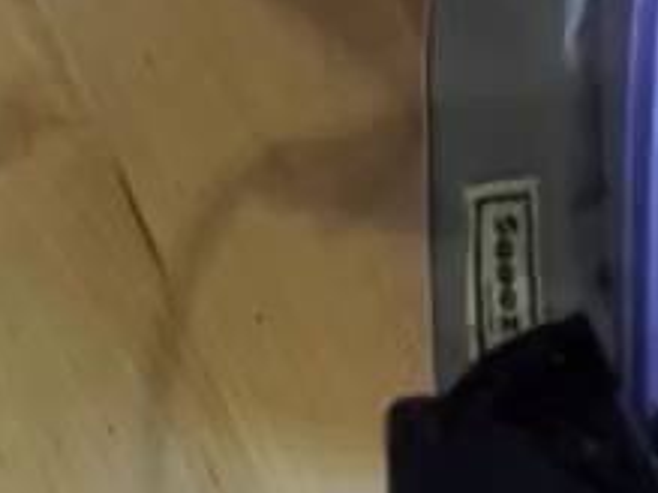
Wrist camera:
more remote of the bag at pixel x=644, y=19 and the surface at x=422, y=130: surface at x=422, y=130
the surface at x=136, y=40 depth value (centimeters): 30.9
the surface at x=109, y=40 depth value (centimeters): 31.1
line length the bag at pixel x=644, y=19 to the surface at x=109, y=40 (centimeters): 17.2
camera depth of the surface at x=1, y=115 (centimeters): 32.0
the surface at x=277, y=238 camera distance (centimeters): 29.7
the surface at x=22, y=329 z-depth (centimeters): 31.7
